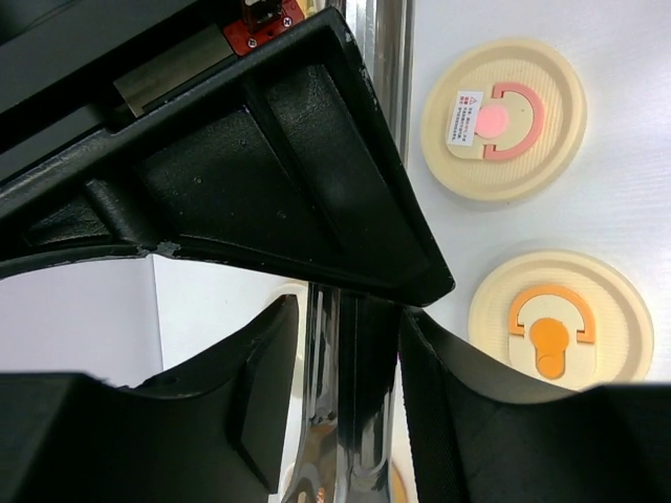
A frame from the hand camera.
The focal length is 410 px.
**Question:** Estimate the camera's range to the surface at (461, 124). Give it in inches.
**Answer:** 12.2 inches

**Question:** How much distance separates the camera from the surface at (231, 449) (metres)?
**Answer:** 0.069 metres

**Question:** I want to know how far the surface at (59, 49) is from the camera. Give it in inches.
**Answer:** 3.0 inches

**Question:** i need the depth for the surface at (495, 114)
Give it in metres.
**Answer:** 0.295 metres

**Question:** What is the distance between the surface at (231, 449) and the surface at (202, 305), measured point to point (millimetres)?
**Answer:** 509 millimetres

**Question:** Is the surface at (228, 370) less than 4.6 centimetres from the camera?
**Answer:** no

